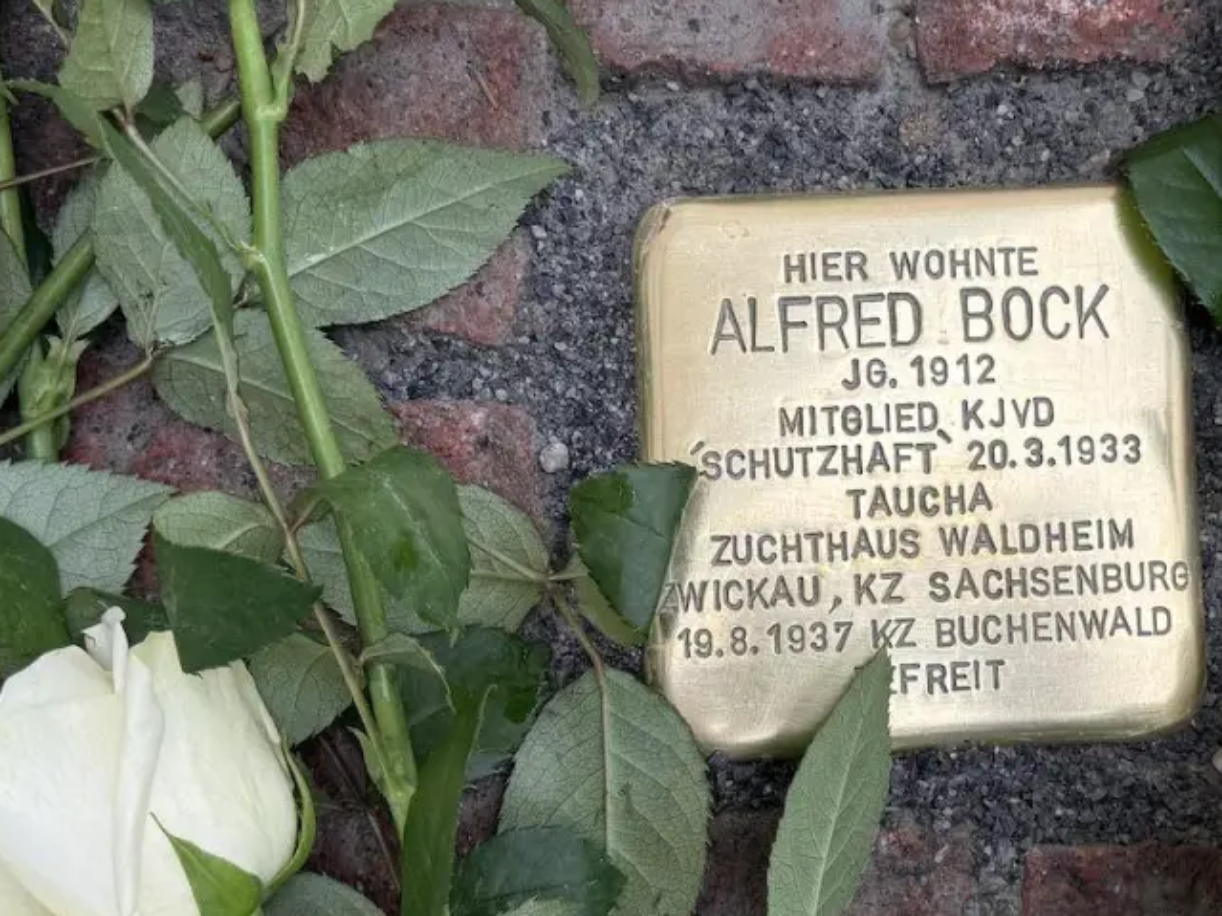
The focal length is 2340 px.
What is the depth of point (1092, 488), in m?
0.421
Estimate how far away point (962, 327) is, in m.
0.421
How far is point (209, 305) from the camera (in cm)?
39.0
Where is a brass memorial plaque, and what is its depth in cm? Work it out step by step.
Position in the image: (924, 461)
Opposite edges: (679, 205), (1163, 725)
Apparent size = √((1163 − 679)² + (725 − 205)²) = 710 px
Real size ≈ 12.7 cm
Depth = focal length × real size ÷ apparent size = 2340 × 12.7 ÷ 710 = 41.9 cm
